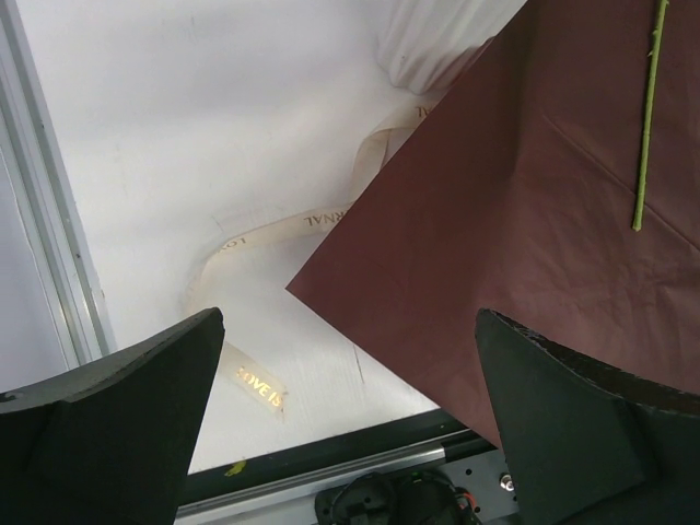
The point at (617, 381) sits 0.084m from the camera.
In this image, the depth of the point at (291, 221) is roughly 0.378m.
The estimated distance from the point at (80, 249) to the point at (103, 24) is 0.194m.
As far as I can tell, the point at (80, 249) is 0.386m from the camera.
The vector from the point at (291, 221) to the point at (387, 313) has a length of 0.119m.
